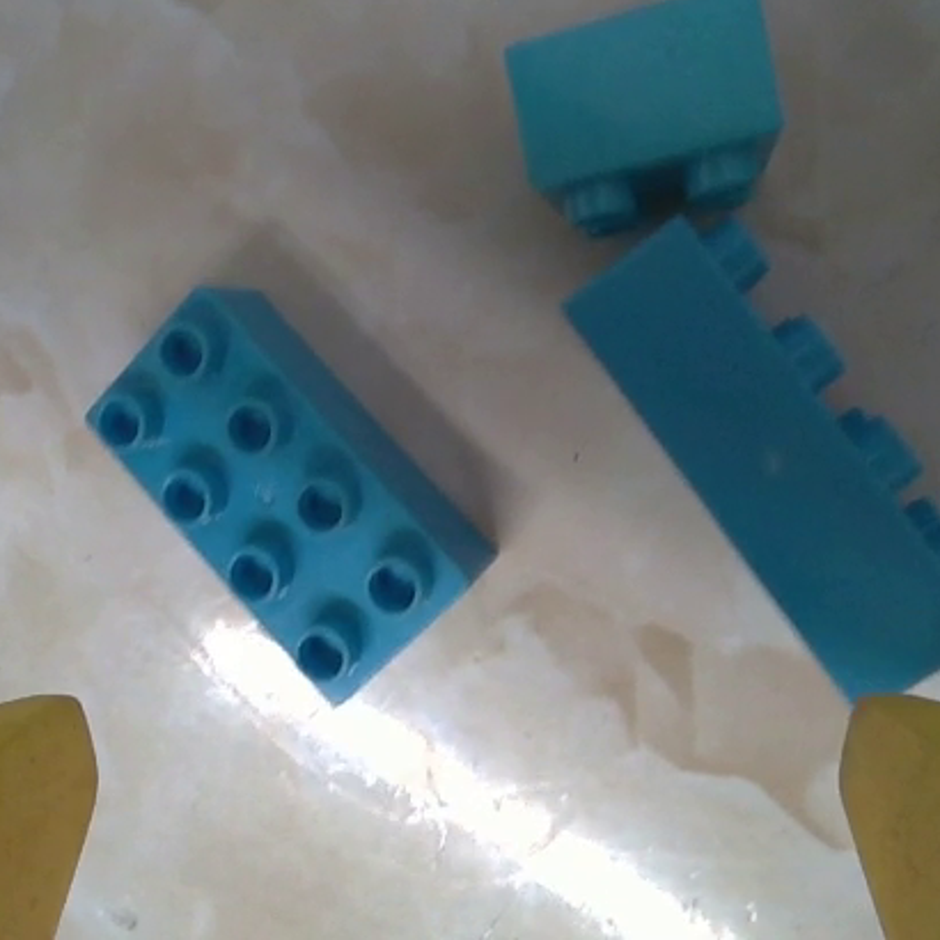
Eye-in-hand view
Which way should the camera pan to bring the blue lego seen at column 267, row 464 to the centre of the view, right or left?
Answer: left
Suppose the blue lego seen at column 267, row 464 is to be moved into the blue brick seen at column 649, row 104's column of the photo. Is the needed shift toward the right?
Answer: yes
